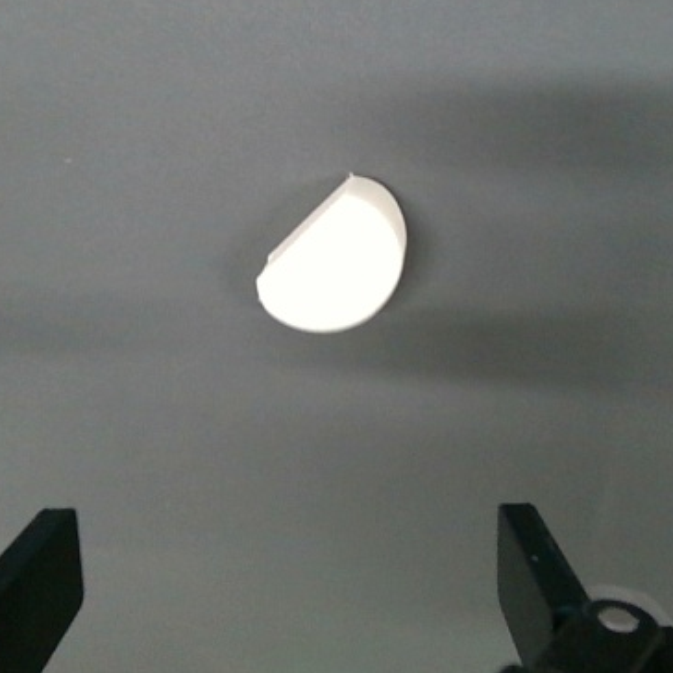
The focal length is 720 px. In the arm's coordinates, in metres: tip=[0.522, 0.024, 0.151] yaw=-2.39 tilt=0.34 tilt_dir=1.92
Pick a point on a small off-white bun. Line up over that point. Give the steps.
Small off-white bun: pixel (331, 257)
Where the gripper would land: (352, 319)
Gap right in the picture ≈ -0.008 m
Gap up in the picture ≈ 0.024 m
Picture right, in the arm's axes = (cos(yaw), sin(yaw)) = (cos(-2.39), sin(-2.39)) = (-0.731, -0.683)
Picture up, in the arm's axes = (-sin(yaw), cos(yaw)) = (0.683, -0.731)
Move = gap right × picture right + gap up × picture up = -0.008 × (-0.731, -0.683) + 0.024 × (0.683, -0.731) = (0.022, -0.012) m
Target = tip + move = (0.522, 0.024) + (0.022, -0.012) = (0.544, 0.012) m
Distance to move = √(0.022² + (-0.012)²) = 0.025 m
Already lined up (within 0.02 m)? 0.025 ≥ 0.02, so no
